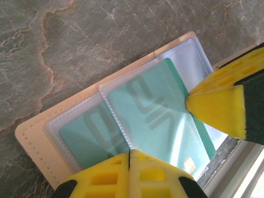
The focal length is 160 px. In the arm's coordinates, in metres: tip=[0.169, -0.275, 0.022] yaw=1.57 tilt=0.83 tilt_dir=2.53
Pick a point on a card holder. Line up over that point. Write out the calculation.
Card holder: at (33, 140)
Where the gripper would land: (121, 156)
Gap right in the image ~ -0.051 m
Gap up in the image ~ 0.013 m
Image right, in the arm's axes = (cos(yaw), sin(yaw)) = (cos(1.57), sin(1.57)) = (0.001, 1.000)
Image up, in the arm's axes = (-sin(yaw), cos(yaw)) = (-1.000, 0.001)
Move = gap right * image right + gap up * image up = -0.051 * (0.001, 1.000) + 0.013 * (-1.000, 0.001) = (-0.013, -0.051) m
New position = tip + move = (0.169, -0.275) + (-0.013, -0.051) = (0.156, -0.326) m
Length of the move = sqrt((-0.013)**2 + (-0.051)**2) = 0.053 m
Lined up before moving (within 0.02 m)? 0.053 >= 0.02, so no
